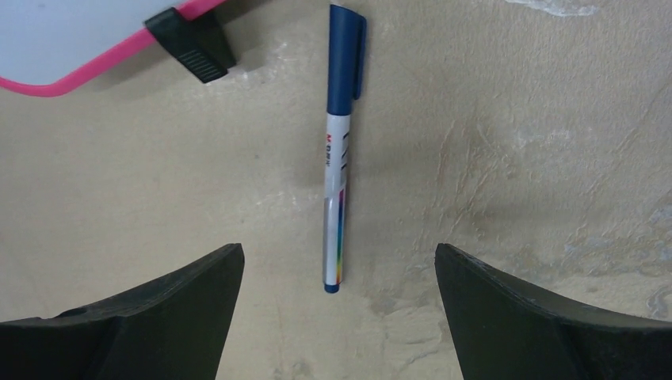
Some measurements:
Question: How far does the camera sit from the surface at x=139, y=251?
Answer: 22.6 centimeters.

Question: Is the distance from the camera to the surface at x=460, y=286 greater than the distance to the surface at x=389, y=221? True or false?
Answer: False.

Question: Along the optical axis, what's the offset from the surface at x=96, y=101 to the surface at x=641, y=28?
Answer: -6.2 centimeters.

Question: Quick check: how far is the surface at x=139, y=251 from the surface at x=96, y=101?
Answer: 9.7 centimeters.

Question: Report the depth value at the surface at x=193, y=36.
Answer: 12.5 centimeters.

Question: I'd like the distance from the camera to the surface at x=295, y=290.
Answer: 21.0 centimeters.

